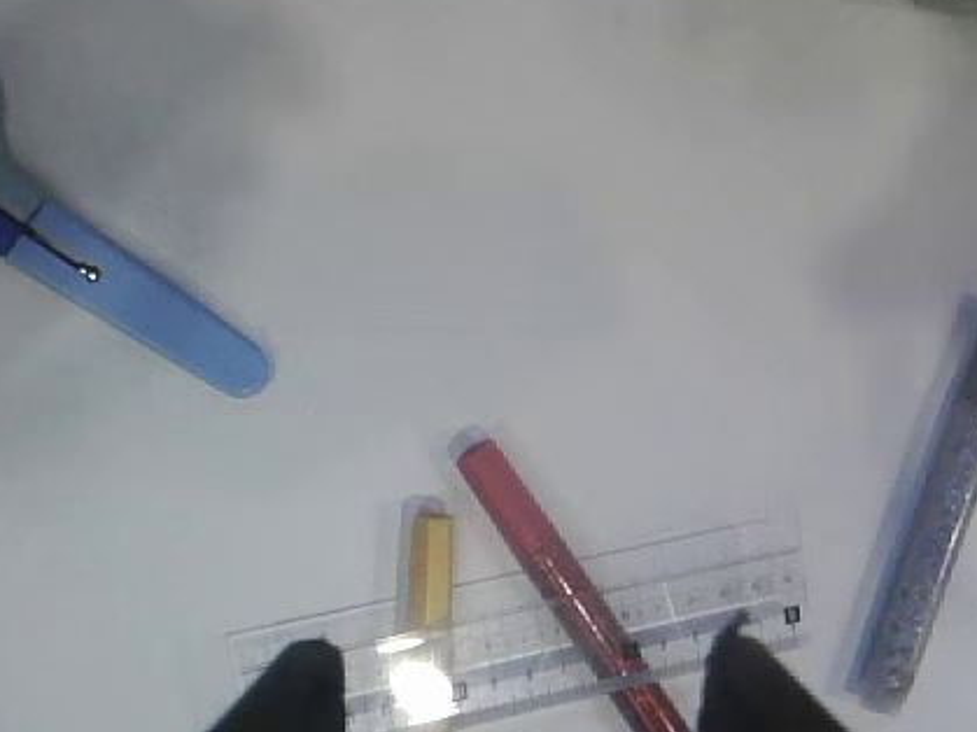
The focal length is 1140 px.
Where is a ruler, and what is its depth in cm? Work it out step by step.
Position in the image: (507, 660)
Edge pixels: (510, 577), (538, 707)
Apparent span = sqrt((538 - 510)^2 + (707 - 577)^2) = 133 px
True span ≈ 3.8 cm
Depth = focal length * true span / apparent span = 1140 * 3.8 / 133 = 32.6 cm
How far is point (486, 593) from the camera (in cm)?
32.6
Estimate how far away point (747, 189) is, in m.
0.336
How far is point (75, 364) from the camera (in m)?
0.296
